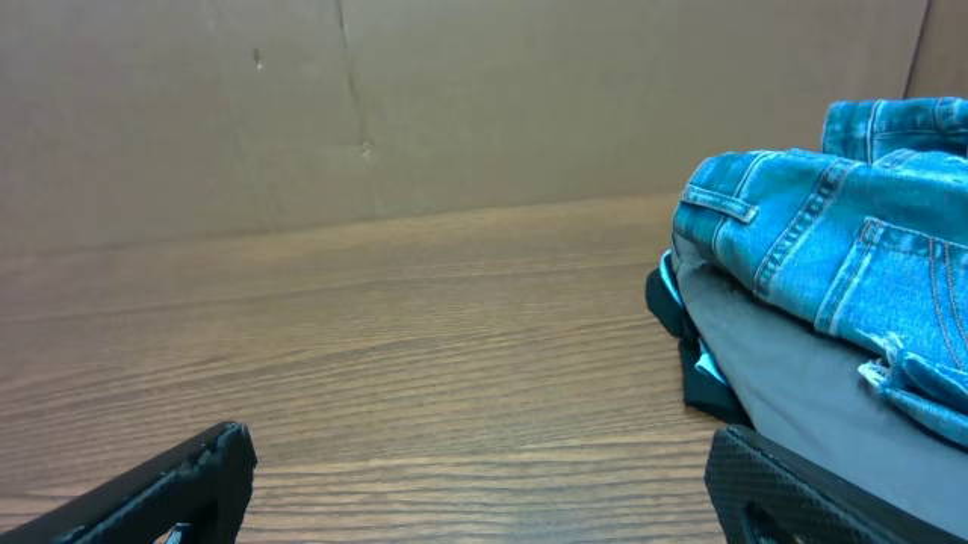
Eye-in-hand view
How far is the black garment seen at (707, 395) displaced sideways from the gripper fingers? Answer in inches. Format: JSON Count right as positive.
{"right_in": 5.7}
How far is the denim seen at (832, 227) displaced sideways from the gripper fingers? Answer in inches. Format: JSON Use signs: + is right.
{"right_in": 8.1}
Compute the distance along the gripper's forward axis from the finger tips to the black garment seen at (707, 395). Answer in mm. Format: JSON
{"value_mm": 179}
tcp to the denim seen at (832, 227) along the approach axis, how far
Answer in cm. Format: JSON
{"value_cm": 20.0}
